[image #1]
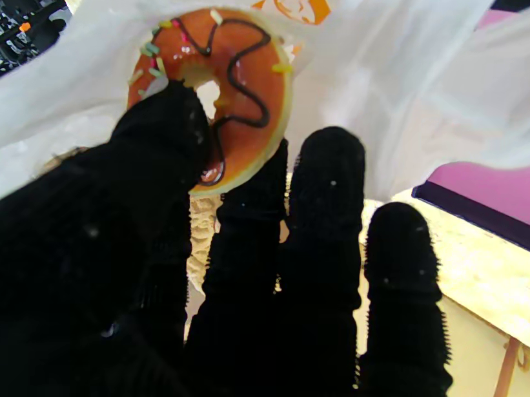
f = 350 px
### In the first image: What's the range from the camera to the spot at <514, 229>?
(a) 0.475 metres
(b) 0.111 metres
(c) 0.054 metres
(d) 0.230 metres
d

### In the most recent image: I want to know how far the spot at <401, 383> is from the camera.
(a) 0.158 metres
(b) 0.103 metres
b

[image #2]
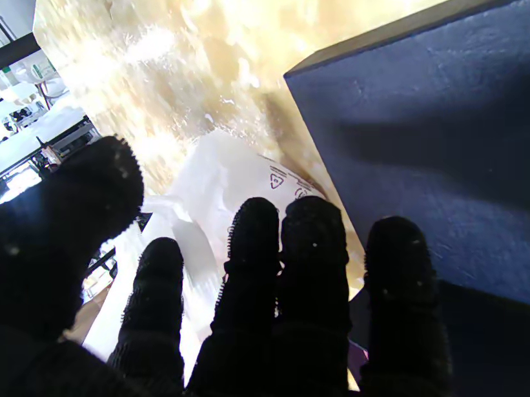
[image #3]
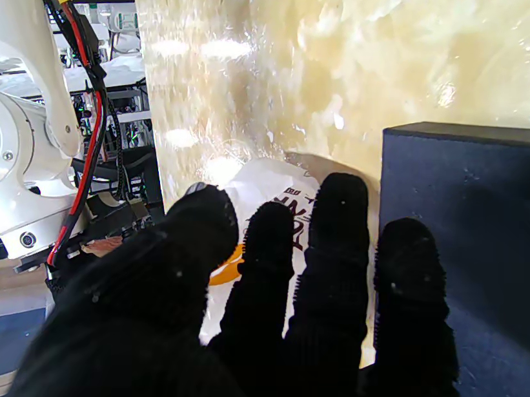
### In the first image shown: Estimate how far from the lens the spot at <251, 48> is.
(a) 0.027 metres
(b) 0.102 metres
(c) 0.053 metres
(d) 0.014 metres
b

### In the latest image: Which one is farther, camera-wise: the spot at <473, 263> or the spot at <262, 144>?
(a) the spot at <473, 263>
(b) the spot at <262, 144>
b

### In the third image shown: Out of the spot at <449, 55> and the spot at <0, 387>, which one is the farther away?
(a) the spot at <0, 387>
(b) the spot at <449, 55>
a

